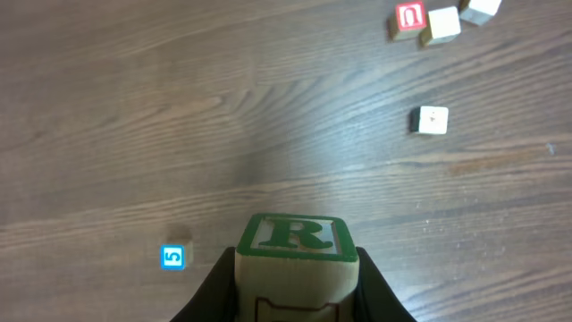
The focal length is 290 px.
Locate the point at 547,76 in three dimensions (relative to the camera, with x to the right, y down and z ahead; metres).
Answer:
(0.318, -0.104, 0.351)

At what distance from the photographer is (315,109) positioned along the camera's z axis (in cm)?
37.1

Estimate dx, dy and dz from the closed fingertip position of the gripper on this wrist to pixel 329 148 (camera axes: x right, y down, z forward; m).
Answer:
(0.055, -0.050, 0.276)

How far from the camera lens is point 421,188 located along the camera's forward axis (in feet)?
1.20

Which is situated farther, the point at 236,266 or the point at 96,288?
the point at 96,288

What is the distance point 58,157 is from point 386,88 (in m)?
0.45

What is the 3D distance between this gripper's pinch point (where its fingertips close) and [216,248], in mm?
316

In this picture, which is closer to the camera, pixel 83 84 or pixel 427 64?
pixel 427 64

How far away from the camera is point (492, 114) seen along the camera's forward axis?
0.36m

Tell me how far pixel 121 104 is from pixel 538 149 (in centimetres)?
53.7

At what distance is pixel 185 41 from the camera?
38.0 centimetres

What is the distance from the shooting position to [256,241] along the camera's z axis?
74 millimetres

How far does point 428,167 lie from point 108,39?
17.84 inches

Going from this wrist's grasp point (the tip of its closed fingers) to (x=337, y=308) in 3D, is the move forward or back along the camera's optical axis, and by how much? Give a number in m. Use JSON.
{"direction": "back", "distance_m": 0.028}

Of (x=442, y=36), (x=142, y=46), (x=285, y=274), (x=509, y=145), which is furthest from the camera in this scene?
(x=142, y=46)

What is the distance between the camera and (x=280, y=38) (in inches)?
14.63

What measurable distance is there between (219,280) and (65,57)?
466 millimetres

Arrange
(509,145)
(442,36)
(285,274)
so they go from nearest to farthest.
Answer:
(285,274) → (442,36) → (509,145)

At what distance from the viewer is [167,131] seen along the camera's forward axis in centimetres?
38.6

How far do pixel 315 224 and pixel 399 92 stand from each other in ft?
1.06

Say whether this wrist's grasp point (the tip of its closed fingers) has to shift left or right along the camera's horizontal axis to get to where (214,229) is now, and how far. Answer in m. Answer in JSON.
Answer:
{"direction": "left", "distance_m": 0.096}

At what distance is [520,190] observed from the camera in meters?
0.36

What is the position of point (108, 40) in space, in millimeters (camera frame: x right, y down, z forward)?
(-241, -163, 388)

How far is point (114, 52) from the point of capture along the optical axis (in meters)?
0.39

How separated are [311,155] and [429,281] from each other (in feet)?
0.72

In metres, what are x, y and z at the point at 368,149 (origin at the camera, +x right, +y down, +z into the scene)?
(0.103, -0.015, 0.368)

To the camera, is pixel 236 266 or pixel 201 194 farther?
pixel 201 194
